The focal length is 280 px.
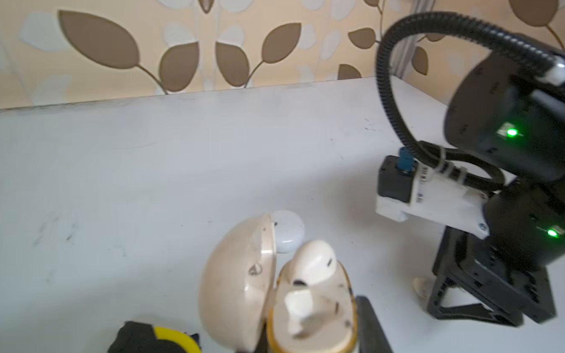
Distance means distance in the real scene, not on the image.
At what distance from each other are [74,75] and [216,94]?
221 millimetres

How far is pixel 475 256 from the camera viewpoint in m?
0.19

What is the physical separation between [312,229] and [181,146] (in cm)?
23.0

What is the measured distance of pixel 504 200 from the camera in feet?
0.65

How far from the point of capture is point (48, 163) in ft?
1.25

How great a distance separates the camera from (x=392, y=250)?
0.33 m

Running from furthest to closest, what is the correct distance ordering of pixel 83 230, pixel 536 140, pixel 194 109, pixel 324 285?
pixel 194 109 > pixel 83 230 > pixel 536 140 > pixel 324 285

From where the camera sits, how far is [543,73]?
11.7 cm

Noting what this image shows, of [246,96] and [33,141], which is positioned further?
[246,96]

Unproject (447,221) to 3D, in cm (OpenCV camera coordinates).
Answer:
(13.5, 3.4, 22.0)

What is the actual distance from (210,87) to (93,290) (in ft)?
1.42

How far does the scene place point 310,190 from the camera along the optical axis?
0.39 metres

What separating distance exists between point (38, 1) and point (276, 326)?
0.56 m

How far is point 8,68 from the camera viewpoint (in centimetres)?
45.3

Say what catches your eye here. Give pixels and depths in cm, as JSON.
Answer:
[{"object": "cream charging case", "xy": [312, 337], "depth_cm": 6.5}]

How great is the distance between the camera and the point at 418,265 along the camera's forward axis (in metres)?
0.32

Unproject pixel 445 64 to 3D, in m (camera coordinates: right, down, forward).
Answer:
(0.470, -0.301, 0.745)

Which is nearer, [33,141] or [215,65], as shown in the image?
[33,141]
